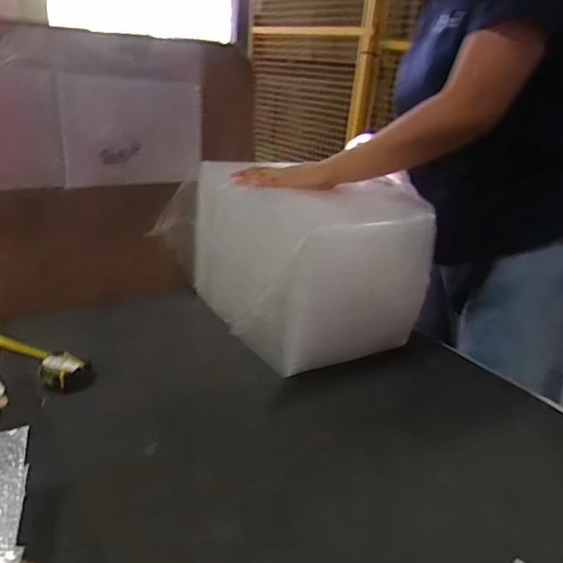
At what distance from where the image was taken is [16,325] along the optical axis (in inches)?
31.77

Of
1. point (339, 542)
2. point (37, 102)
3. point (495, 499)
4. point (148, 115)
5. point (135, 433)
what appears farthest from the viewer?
point (495, 499)

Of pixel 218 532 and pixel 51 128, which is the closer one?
pixel 218 532

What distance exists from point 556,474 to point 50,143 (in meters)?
0.946

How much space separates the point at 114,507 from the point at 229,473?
0.420ft

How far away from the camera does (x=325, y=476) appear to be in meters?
0.546

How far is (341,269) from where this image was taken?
29.98 inches

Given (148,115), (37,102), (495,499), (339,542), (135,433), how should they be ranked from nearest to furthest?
1. (339,542)
2. (135,433)
3. (37,102)
4. (148,115)
5. (495,499)

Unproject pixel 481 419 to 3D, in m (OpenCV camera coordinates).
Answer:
(0.353, 0.243, 0.877)

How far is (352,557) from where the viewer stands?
48.4 centimetres

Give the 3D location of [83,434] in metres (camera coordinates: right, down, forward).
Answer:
(-0.245, 0.189, 0.599)

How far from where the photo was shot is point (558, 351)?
769 millimetres

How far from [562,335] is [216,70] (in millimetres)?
1174

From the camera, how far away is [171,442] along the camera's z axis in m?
0.588

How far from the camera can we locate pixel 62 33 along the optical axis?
717mm

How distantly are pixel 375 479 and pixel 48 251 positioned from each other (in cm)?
63.8

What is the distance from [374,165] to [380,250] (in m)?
0.123

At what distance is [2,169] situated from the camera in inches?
29.36

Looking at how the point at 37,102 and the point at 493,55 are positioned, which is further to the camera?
the point at 37,102

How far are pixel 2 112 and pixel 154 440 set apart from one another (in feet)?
1.714

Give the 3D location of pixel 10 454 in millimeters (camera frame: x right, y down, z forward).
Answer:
(-249, 159, 443)

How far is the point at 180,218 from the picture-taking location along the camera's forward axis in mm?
909

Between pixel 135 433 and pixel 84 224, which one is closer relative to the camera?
pixel 135 433
